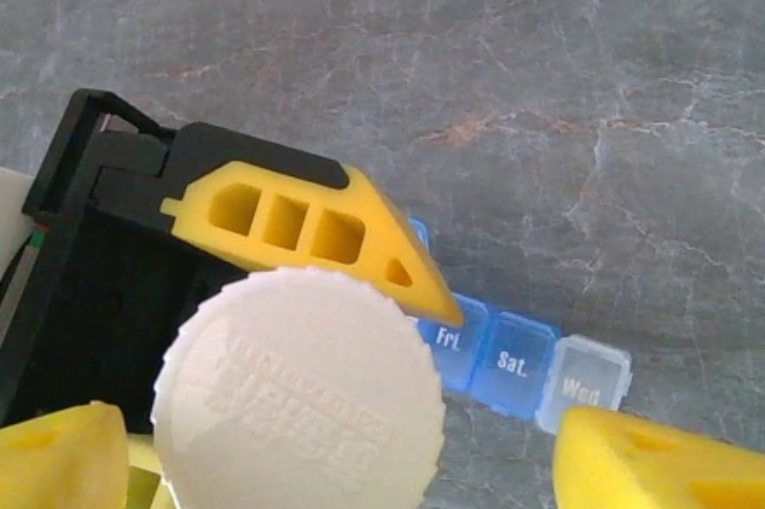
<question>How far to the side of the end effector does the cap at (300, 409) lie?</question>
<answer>left: 0.6 centimetres</answer>
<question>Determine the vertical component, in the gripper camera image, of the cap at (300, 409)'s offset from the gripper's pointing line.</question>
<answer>up: 0.5 centimetres</answer>
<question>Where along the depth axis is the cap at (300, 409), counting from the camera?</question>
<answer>9.1 centimetres</answer>
